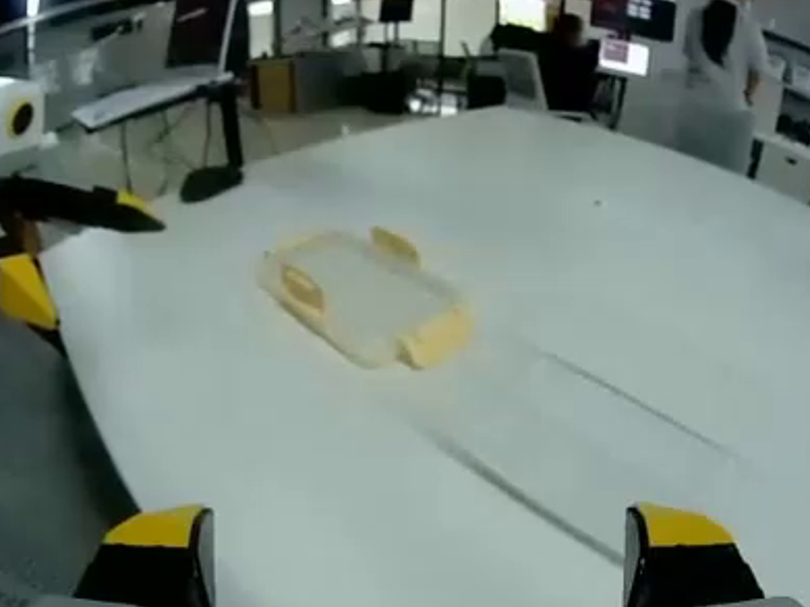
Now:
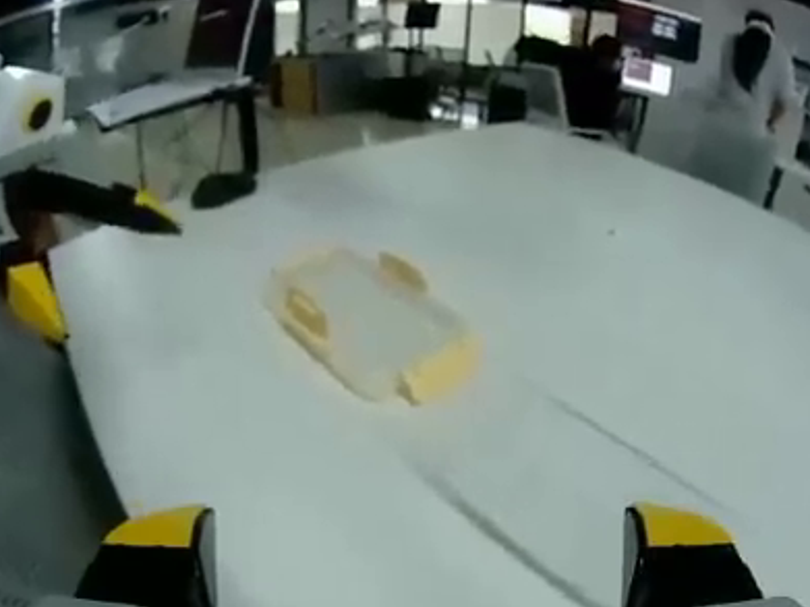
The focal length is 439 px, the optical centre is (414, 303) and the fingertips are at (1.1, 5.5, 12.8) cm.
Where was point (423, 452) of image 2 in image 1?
[427, 414]
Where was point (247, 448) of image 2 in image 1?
[247, 422]
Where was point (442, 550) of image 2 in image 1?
[452, 507]
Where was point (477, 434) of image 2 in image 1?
[480, 394]
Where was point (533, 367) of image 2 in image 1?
[530, 330]
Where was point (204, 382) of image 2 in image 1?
[201, 361]
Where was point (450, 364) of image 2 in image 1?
[448, 330]
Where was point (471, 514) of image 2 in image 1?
[482, 471]
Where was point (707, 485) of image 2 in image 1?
[714, 433]
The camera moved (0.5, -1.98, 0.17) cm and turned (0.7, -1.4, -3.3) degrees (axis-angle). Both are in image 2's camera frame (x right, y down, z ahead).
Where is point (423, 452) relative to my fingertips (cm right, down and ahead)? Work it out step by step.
Same point in image 1: (427, 414)
Lens distortion: too large to triangulate
Depth by eye ≈ 25.4 cm
Right of the camera ≈ 0.6 cm
Down from the camera ≈ 9.0 cm
Offset = (right, down, depth) - fingertips = (0.6, 9.0, 25.4) - (1.1, 5.5, 12.8) = (-0.5, 3.5, 12.6) cm
Between the fingers? no
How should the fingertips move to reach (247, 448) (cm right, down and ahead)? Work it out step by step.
Same point in image 1: (247, 422)
Lens distortion: too large to triangulate
Depth by eye ≈ 24.5 cm
Right of the camera ≈ -10.2 cm
Down from the camera ≈ 8.9 cm
Offset = (right, down, depth) - fingertips = (-10.2, 8.9, 24.5) - (1.1, 5.5, 12.8) = (-11.3, 3.4, 11.7) cm
Between the fingers? no
